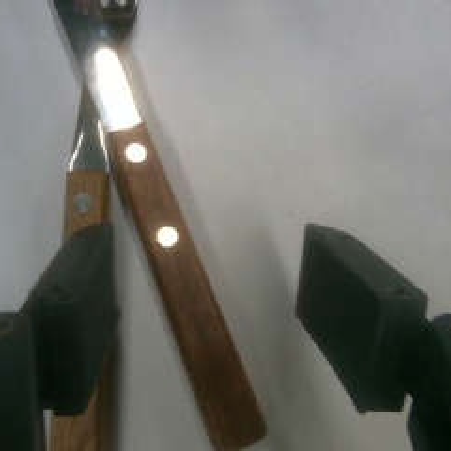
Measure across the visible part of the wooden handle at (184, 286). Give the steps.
Actual span ≈ 1.4 cm
Endpoints: (162, 295), (208, 278)
Span in the image = √((208 − 162)² + (295 − 278)²) = 49 px
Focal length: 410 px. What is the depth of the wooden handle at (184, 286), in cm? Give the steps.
Depth = focal length × actual span ÷ span in the image = 410 × 1.4 ÷ 49 = 11.7 cm
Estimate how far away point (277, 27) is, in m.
0.14
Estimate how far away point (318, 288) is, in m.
0.09
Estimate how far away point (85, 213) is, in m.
0.12
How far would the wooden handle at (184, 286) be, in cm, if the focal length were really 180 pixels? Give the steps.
Depth = focal length × actual span ÷ span in the image = 180 × 1.4 ÷ 49 = 5.1 cm
